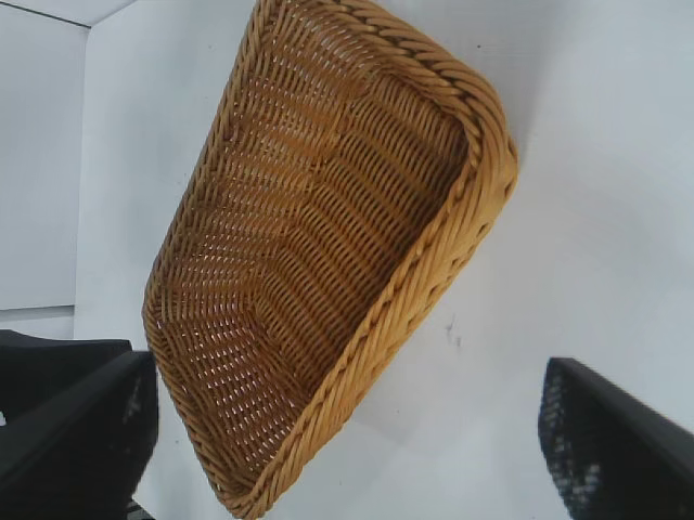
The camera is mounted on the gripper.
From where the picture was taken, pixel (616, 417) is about 0.095 meters away.
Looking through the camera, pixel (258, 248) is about 0.399 meters away.
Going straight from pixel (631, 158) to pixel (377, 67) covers 0.154 meters.
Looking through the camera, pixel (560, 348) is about 0.275 meters away.
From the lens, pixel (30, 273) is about 0.652 meters away.
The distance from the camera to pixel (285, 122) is 0.358 meters.
